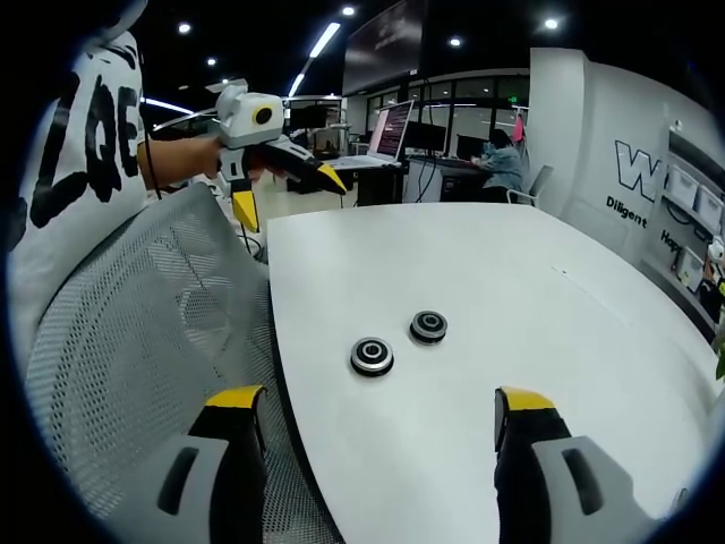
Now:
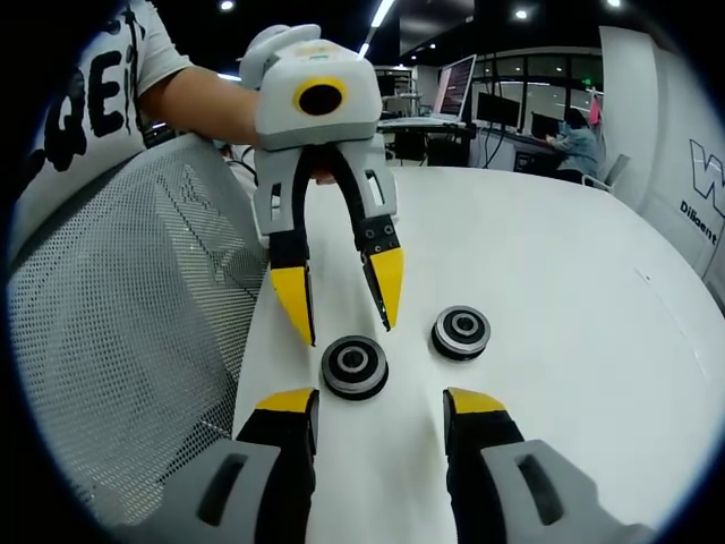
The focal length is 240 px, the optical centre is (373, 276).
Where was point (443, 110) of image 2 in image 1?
[380, 150]
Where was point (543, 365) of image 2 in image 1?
[485, 339]
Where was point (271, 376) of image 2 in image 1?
[311, 378]
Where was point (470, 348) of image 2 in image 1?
[436, 334]
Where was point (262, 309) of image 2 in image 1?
[281, 334]
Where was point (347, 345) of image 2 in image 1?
[367, 342]
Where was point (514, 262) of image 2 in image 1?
[453, 278]
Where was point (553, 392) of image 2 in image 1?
[497, 353]
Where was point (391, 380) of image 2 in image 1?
[395, 363]
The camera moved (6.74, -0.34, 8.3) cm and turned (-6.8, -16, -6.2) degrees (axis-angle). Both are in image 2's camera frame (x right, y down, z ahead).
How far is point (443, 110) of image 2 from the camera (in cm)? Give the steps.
In image 1: (380, 150)
Lens distortion: too large to triangulate
Depth by eye ≈ 64.6 cm
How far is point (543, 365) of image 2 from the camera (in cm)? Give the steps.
In image 1: (485, 339)
Lens distortion: too large to triangulate
Depth by eye ≈ 14.4 cm
